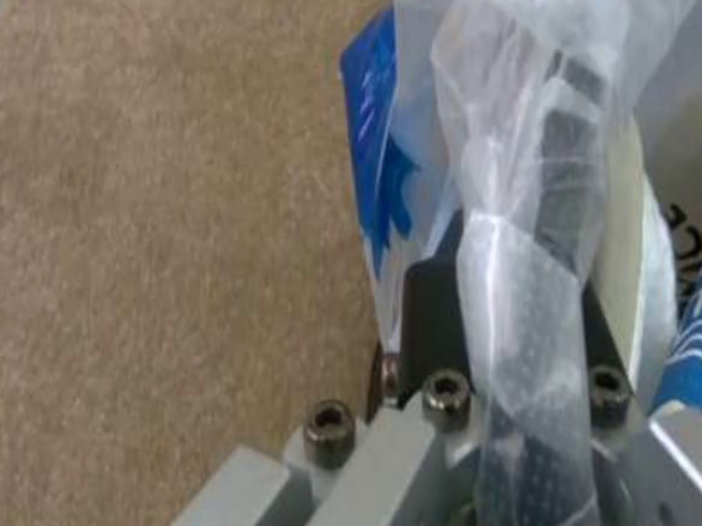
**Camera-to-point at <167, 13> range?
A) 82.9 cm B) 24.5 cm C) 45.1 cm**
C) 45.1 cm

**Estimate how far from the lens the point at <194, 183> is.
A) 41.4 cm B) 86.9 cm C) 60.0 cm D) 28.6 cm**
A) 41.4 cm

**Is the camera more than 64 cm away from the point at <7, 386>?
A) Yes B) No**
B) No

